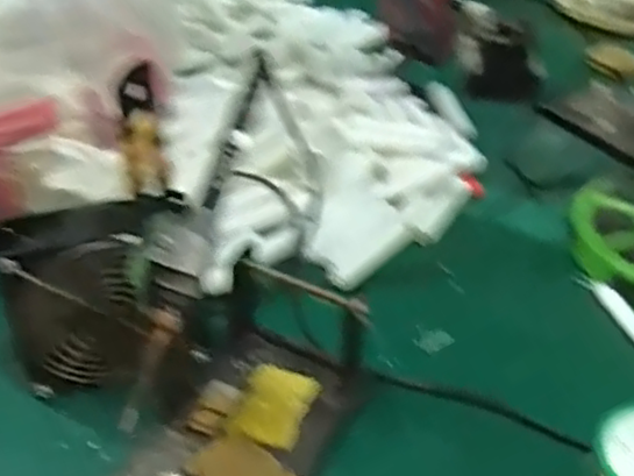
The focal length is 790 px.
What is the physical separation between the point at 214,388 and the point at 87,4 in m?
0.28

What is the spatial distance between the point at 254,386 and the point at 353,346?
0.271ft

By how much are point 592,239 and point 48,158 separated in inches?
16.42

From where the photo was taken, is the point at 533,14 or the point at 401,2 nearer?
the point at 401,2

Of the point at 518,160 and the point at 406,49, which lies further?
the point at 406,49

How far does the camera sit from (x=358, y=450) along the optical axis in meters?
0.48

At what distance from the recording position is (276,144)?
0.68m

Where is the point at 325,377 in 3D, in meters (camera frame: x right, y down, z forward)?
(0.005, 0.092, 0.514)

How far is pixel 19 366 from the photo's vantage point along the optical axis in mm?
502

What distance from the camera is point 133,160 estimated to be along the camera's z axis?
1.237 ft

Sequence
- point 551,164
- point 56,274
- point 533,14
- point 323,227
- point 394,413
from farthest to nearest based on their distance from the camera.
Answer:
point 533,14 → point 551,164 → point 323,227 → point 394,413 → point 56,274

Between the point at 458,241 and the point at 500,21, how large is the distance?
1.001ft

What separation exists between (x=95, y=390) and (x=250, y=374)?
0.333 ft

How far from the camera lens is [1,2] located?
528mm

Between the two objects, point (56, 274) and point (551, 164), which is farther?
point (551, 164)

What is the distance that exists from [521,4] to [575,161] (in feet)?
1.21

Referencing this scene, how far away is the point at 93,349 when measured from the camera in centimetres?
49.1

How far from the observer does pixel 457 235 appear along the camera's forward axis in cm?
65.4

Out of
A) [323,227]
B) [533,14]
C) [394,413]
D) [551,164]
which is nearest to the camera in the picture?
[394,413]

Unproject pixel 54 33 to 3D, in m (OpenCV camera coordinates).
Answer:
(-0.187, -0.145, 0.563)

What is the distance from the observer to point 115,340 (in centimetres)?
48.9

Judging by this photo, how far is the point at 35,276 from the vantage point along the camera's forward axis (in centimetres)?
44.7

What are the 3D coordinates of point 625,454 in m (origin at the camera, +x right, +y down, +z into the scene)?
(0.159, 0.111, 0.401)
